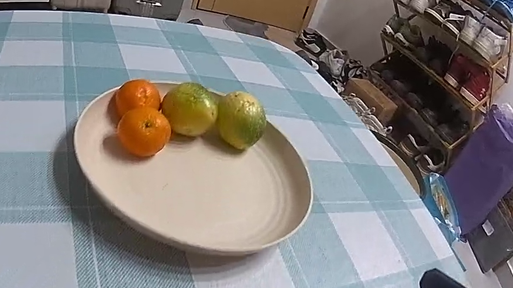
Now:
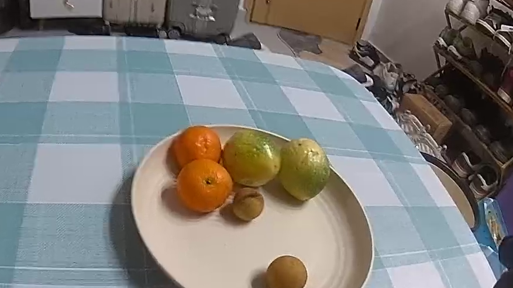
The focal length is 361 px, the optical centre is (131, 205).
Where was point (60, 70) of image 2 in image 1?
[8, 39]
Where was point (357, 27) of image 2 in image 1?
[304, 16]
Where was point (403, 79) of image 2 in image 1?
[349, 65]
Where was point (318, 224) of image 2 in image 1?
[256, 168]
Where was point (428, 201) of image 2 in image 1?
[369, 160]
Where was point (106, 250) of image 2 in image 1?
[51, 191]
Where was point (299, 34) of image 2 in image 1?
[245, 21]
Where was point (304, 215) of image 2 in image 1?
[242, 161]
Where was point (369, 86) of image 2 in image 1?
[314, 71]
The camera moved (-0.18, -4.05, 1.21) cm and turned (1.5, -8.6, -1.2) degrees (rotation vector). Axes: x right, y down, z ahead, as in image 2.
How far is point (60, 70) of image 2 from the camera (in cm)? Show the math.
Match in image 1: (8, 39)
Lens distortion: too large to triangulate
Depth ~ 47.6 cm
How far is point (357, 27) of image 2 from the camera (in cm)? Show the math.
Match in image 1: (304, 16)
Lens distortion: too large to triangulate
Depth ~ 214.6 cm
